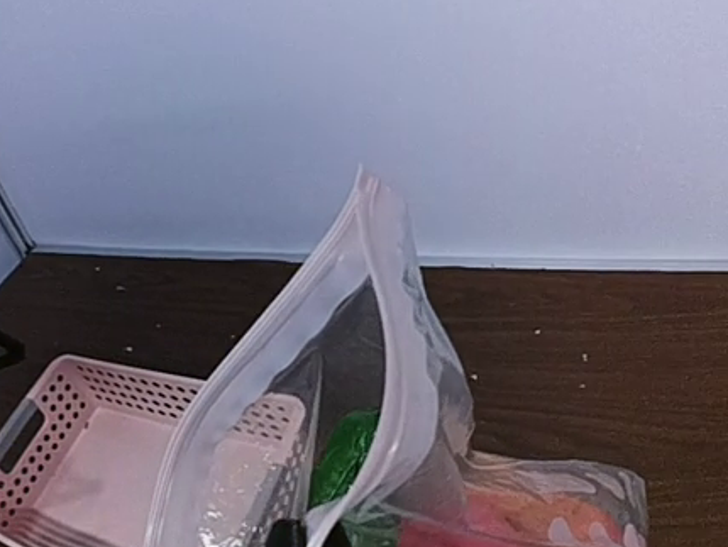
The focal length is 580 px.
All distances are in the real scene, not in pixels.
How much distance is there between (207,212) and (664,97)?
0.59m

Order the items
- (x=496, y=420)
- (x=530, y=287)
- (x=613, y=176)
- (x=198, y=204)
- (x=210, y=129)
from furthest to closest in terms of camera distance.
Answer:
(x=198, y=204) → (x=210, y=129) → (x=530, y=287) → (x=613, y=176) → (x=496, y=420)

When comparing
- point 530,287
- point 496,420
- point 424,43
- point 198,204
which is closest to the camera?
point 496,420

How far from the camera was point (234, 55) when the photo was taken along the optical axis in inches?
23.55

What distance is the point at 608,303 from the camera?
1.919 ft

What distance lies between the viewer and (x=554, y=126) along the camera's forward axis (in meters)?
0.56

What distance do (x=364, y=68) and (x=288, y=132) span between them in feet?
0.42

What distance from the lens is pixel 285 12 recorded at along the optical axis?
1.812ft

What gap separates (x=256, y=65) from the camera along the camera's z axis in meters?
0.60

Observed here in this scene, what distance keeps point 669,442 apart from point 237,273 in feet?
1.80

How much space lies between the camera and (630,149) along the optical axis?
1.820 feet

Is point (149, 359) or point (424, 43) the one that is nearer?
point (424, 43)

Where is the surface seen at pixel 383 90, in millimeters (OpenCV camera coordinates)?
(22, -192, 587)

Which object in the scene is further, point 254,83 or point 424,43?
point 254,83

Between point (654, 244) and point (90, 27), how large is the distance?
73.4 centimetres

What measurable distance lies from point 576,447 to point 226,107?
0.53 meters

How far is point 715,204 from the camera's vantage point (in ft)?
1.85

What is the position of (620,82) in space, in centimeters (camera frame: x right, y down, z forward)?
(25.9, -18.5, 51.2)

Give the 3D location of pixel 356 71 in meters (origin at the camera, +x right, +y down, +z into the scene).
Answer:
(-0.006, -0.211, 0.580)

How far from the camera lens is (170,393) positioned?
20.37 inches

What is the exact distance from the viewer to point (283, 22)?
561mm

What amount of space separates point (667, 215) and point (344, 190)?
0.38 metres

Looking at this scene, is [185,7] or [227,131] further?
[227,131]
